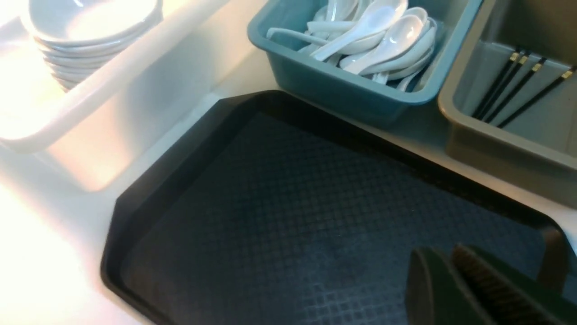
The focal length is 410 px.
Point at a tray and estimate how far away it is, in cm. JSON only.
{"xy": [273, 219], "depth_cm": 44.0}
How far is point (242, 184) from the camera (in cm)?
46.4
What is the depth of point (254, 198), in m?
0.45
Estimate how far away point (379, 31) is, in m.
0.53
